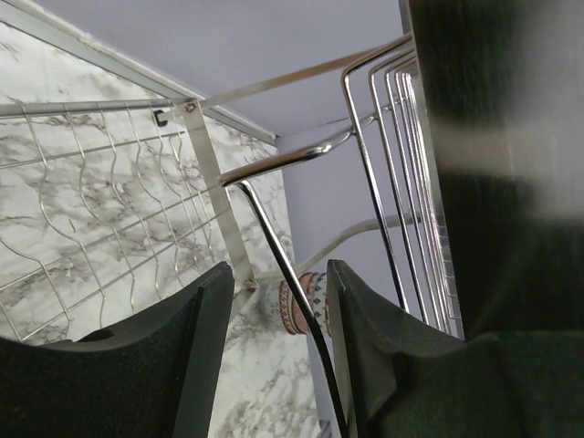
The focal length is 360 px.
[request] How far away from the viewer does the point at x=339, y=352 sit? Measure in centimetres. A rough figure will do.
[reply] The depth is 10 cm.
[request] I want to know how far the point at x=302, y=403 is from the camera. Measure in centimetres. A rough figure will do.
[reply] Approximately 82 cm.
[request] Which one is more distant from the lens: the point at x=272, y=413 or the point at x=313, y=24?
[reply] The farther one is the point at x=272, y=413.
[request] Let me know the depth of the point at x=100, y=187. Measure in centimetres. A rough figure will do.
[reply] Approximately 37 cm.
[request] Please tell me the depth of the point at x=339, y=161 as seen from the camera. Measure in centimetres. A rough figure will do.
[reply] The depth is 89 cm.
